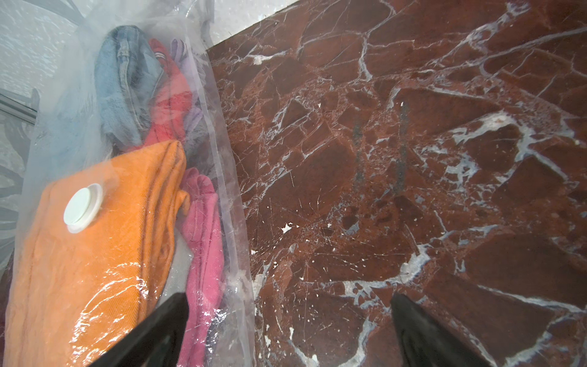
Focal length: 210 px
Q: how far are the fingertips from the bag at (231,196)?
Roughly 21.4 centimeters.
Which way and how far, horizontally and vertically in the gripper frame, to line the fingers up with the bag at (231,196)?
7.9 centimeters to the left / 5.7 centimeters down.
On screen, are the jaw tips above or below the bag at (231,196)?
Below.
